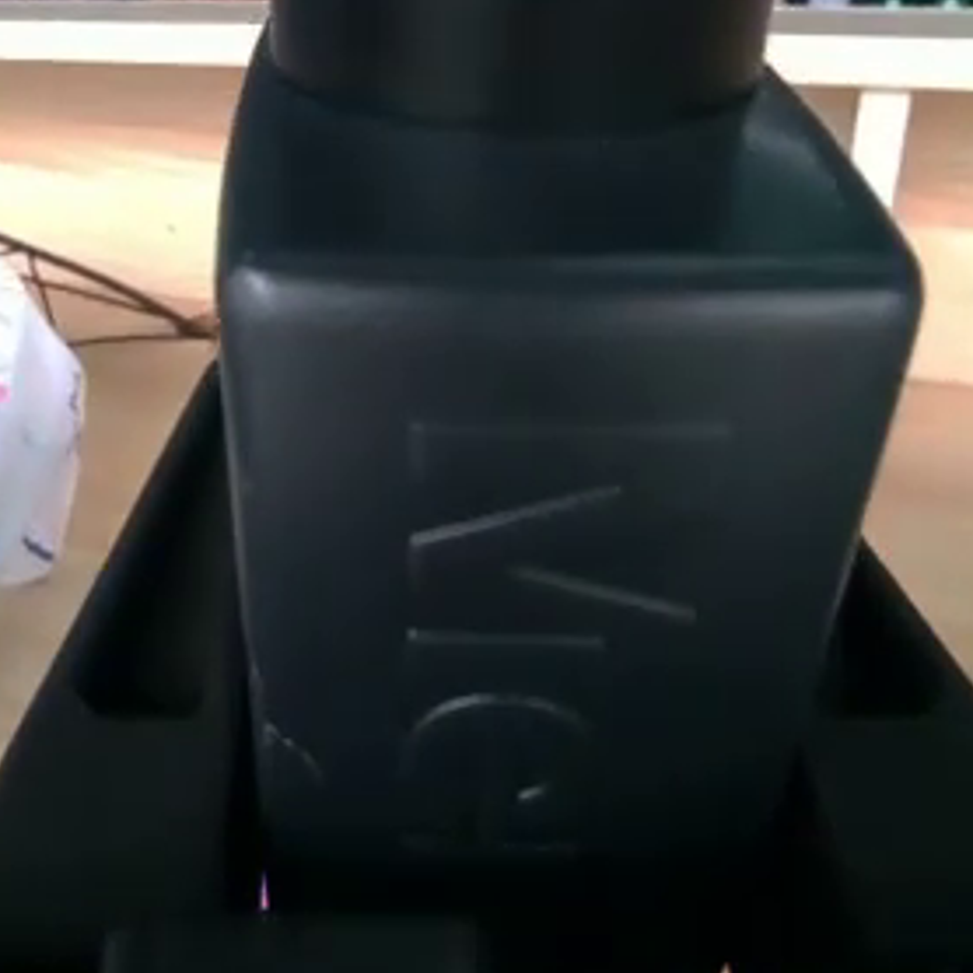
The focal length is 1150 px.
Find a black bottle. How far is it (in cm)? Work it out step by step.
Location: (572, 271)
Opposite edges: (225, 386), (897, 386)
Apparent size = 897 - 225 = 672 px
Physical size: about 3.5 cm
Distance from the camera = focal length * physical size / apparent size = 1150 * 3.5 / 672 = 6.0 cm
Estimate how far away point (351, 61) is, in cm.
6.6
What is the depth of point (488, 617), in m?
0.067
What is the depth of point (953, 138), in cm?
50.9
